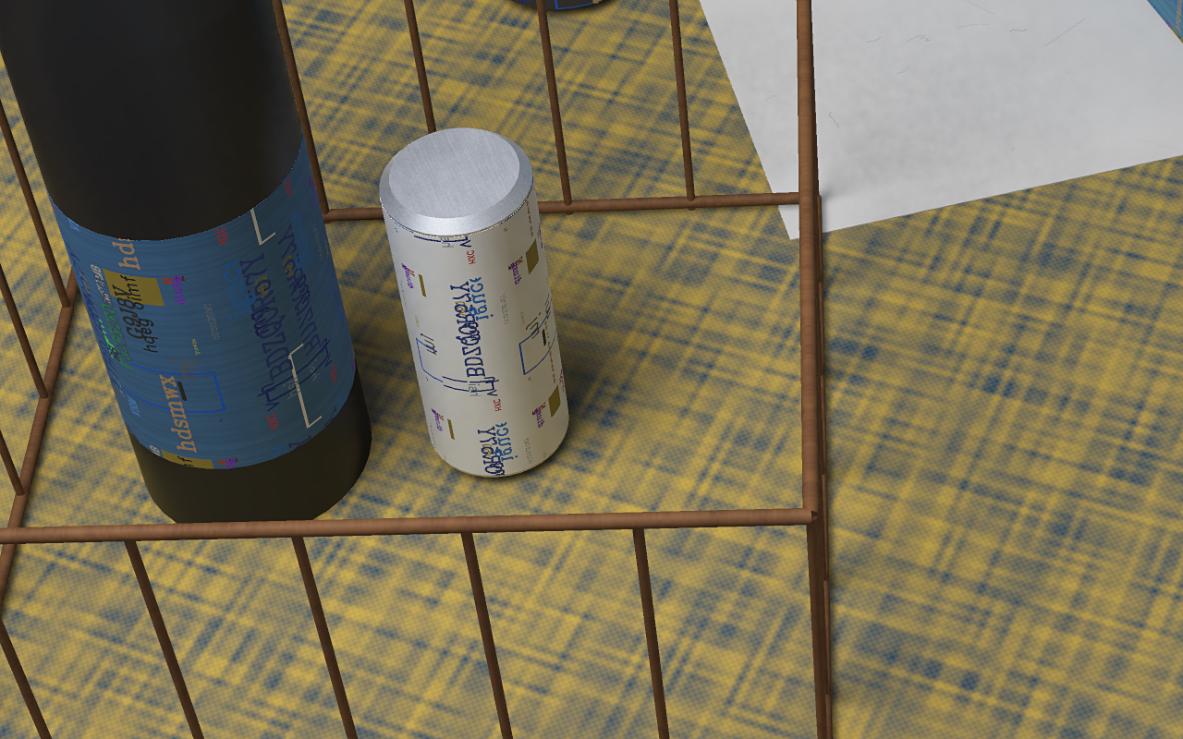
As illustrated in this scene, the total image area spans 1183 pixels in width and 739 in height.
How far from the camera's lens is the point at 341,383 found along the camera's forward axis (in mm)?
962

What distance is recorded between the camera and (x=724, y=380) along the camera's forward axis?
1014 millimetres

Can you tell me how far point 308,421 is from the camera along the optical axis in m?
0.952

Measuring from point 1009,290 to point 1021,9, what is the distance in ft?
0.549

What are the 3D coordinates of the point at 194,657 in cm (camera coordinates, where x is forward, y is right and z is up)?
(94.7, -14.1, -10.3)

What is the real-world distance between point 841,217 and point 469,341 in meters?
0.203

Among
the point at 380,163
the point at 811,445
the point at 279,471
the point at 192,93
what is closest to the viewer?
the point at 811,445

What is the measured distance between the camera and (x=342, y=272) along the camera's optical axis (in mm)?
1072

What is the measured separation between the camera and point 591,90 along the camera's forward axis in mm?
1133

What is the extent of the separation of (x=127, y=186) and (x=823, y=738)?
28.2 cm

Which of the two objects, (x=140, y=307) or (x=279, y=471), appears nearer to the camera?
(x=140, y=307)

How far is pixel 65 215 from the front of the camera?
880mm

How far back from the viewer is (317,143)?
1.126m

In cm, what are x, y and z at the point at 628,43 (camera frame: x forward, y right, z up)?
(115.1, 1.6, 14.1)

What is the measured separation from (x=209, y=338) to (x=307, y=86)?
0.897 feet

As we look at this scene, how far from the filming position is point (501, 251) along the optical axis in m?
0.905

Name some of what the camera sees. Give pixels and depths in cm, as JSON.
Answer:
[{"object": "can", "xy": [476, 299], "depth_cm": 91.6}]

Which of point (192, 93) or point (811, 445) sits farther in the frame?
point (192, 93)
